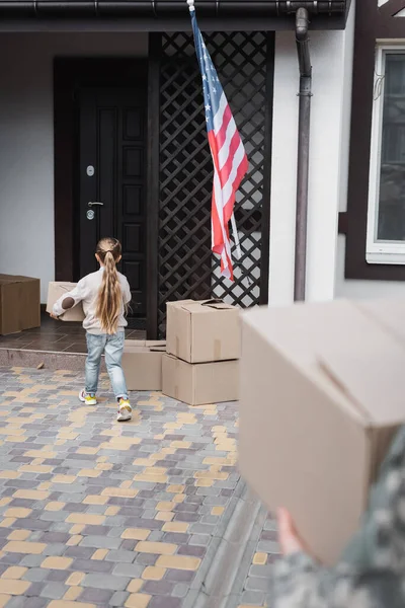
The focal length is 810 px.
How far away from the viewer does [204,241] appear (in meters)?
7.41

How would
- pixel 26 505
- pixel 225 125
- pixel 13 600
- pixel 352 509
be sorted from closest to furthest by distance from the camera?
1. pixel 352 509
2. pixel 13 600
3. pixel 26 505
4. pixel 225 125

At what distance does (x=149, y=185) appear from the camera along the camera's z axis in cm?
741

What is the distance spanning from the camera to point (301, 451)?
1.45 m

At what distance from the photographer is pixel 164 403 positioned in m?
6.56

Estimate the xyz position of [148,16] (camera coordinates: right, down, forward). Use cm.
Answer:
(-45, -237, 672)

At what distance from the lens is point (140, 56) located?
349 inches

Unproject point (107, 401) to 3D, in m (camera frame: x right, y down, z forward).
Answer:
(-0.77, 0.79, 6.62)

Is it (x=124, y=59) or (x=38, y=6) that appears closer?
(x=38, y=6)

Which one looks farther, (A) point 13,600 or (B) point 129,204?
(B) point 129,204

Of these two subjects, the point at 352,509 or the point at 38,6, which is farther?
the point at 38,6

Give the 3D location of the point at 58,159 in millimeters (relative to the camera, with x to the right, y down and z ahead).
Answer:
(-1640, -1640, 9258)

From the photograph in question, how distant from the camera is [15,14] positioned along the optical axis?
22.6 ft

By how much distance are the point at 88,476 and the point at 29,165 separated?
5.42m

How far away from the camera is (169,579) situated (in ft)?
12.1

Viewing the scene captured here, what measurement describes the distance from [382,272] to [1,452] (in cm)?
426

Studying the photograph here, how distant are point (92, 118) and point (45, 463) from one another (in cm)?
508

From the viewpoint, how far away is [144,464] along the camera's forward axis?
204 inches

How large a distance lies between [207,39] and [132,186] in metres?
2.34

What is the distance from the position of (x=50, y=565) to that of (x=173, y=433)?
2.10 meters

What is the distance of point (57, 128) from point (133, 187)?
3.59ft

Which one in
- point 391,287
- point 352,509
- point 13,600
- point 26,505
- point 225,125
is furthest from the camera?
point 391,287

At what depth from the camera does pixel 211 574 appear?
12.2ft
